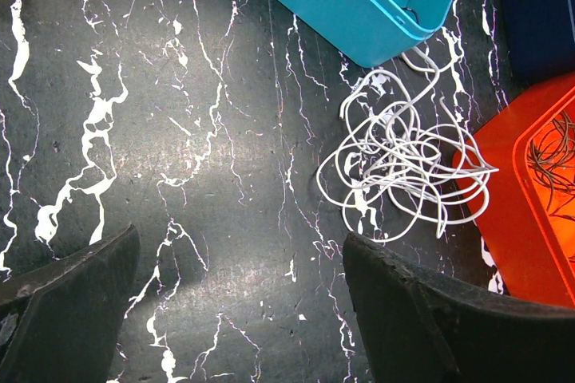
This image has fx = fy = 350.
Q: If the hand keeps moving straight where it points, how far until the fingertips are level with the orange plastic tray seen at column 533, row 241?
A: about 0.070 m
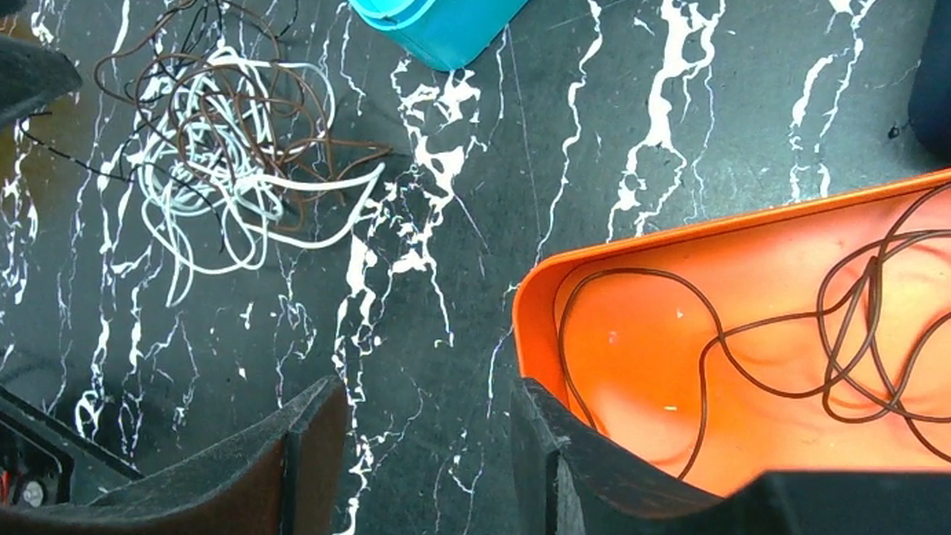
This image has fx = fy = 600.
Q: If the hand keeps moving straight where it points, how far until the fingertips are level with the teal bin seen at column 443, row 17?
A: about 0.172 m
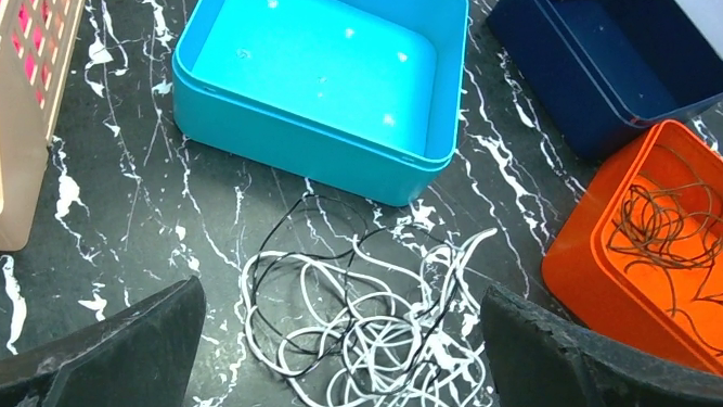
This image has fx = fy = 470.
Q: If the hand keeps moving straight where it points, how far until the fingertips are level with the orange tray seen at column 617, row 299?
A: about 0.087 m
